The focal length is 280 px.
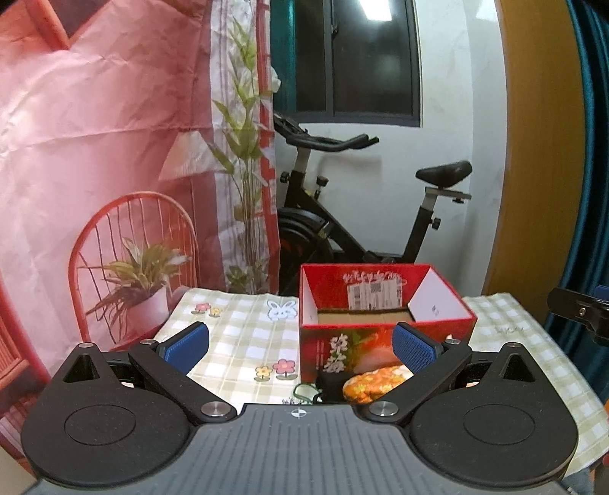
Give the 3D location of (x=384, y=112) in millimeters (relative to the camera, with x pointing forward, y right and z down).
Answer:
(1378, 467, -797)

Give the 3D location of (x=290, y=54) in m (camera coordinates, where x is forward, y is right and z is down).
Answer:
(1.469, -0.061, -1.279)

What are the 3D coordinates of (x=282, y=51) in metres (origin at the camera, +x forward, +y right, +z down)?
(1.478, -0.108, -1.316)

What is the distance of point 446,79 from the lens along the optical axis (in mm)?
1075

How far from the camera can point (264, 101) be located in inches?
38.63

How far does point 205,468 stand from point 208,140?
2.760 ft

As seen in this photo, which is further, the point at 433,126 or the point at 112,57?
the point at 433,126

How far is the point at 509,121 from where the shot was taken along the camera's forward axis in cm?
63.0

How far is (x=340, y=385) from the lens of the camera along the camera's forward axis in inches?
16.72

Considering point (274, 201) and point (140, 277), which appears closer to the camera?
point (140, 277)

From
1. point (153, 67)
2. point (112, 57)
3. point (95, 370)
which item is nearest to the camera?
point (95, 370)

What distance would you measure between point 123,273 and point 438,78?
1.523 metres

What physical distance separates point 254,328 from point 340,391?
0.267 meters

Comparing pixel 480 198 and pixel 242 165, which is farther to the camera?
pixel 480 198

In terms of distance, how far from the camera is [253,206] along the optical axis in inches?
41.17

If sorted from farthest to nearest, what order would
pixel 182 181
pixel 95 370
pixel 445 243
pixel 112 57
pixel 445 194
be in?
pixel 445 243 → pixel 445 194 → pixel 182 181 → pixel 112 57 → pixel 95 370

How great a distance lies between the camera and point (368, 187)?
1.430 m

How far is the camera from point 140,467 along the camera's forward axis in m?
0.036

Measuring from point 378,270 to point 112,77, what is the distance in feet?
2.381

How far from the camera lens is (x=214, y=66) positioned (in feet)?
2.269

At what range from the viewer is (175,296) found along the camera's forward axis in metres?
0.722

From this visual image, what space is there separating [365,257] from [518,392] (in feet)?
3.455

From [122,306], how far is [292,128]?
102.7cm
